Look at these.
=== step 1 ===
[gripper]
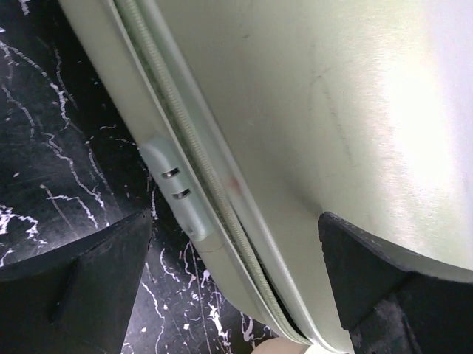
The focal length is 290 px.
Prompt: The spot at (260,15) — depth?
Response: 10.9 centimetres.

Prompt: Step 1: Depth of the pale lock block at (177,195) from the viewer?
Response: 19.7 centimetres.

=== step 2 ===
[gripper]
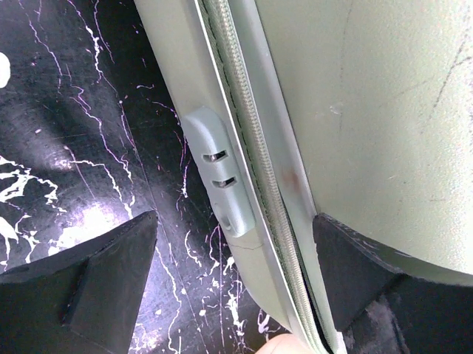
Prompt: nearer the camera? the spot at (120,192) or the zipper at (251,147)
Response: The zipper at (251,147).

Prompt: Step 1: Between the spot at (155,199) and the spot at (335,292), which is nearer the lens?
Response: The spot at (335,292).

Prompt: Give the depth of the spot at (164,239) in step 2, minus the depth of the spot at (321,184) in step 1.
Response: 10.6 centimetres.

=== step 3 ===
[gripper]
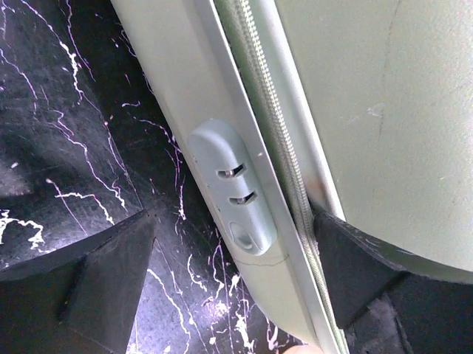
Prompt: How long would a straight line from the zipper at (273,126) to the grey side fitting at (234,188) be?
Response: 3.5 centimetres.

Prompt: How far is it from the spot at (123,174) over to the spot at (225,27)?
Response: 12.1 centimetres.

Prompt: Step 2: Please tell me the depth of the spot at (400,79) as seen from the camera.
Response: 8.8 centimetres.

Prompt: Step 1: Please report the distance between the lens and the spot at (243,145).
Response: 15.1 centimetres.

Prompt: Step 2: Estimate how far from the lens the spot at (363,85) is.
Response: 9.6 centimetres.

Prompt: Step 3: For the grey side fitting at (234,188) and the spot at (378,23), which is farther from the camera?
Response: The grey side fitting at (234,188).

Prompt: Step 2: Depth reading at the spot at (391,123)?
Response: 9.6 centimetres.

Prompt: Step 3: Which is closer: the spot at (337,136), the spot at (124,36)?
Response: The spot at (337,136).

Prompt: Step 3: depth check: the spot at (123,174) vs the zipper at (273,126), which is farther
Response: The spot at (123,174).

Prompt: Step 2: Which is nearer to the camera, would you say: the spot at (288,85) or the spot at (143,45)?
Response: The spot at (288,85).

